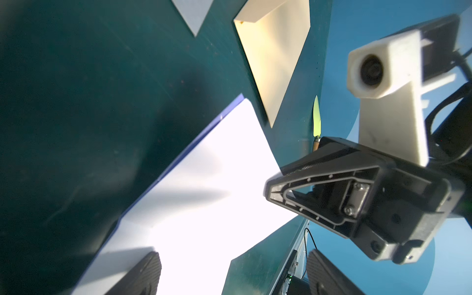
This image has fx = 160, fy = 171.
### The smooth tan paper envelope near (x=271, y=22) left of the gripper? True or false?
false

### Gripper-frame vertical error to the smooth tan paper envelope near (x=271, y=22)? Reply in plain English.
Nudge it 5 inches up.

### What's the depth to the smooth tan paper envelope near (x=271, y=22)? Reply in plain English.
It's about 6 inches away.

